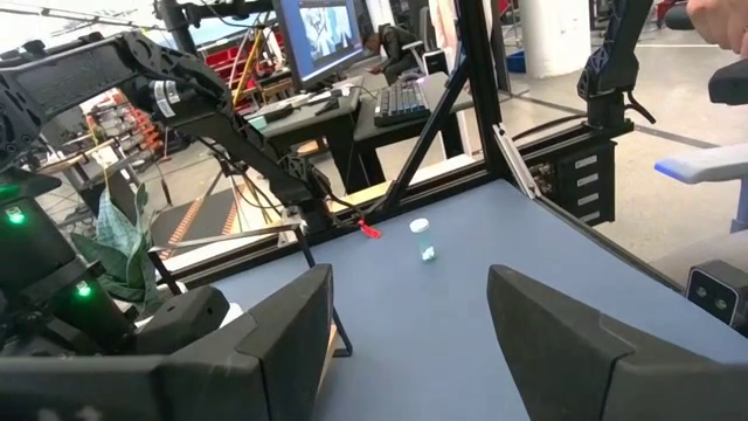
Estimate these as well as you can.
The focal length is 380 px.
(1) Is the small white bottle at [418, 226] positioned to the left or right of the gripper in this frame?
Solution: right
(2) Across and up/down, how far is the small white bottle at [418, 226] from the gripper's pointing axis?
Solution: right by 0.049 m, down by 0.151 m
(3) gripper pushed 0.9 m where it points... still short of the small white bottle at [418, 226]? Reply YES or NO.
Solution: NO
